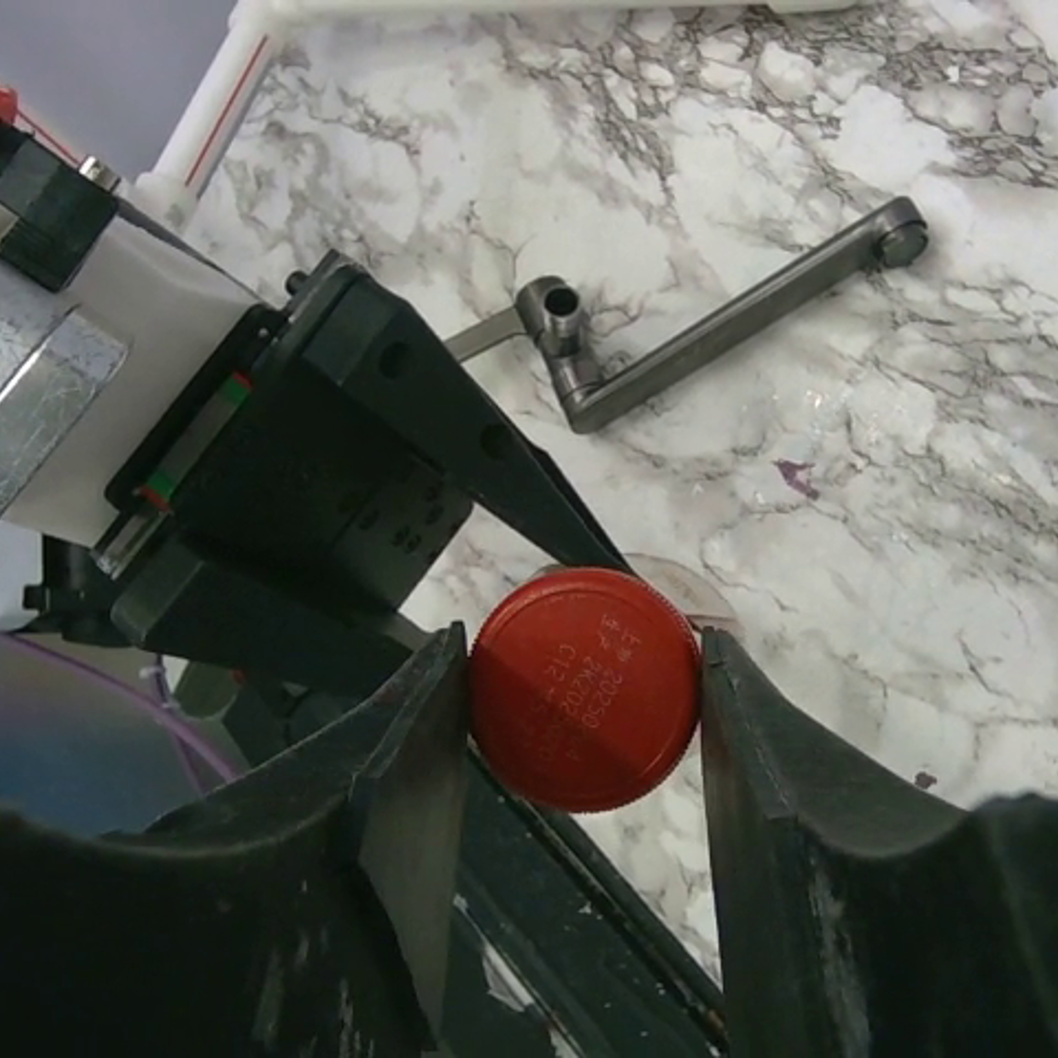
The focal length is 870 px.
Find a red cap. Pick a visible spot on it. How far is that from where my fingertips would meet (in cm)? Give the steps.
Where the fingertips would meet: at (594, 648), depth ≈ 14.9 cm
Red cap: at (585, 662), depth ≈ 13.5 cm
Ahead = object depth - fingertip depth = 13.5 - 14.9 = -1.4 cm
Right of the fingertips ≈ -0.1 cm
Down from the fingertips ≈ 0.0 cm
Total distance = sqrt(ahead^2 + right^2 + down^2) = sqrt((-1.4)^2 + (-0.1)^2 + 0.0^2) = 1.4 cm
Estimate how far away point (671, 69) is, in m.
0.469
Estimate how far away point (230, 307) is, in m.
0.166
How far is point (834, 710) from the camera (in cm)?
39.2
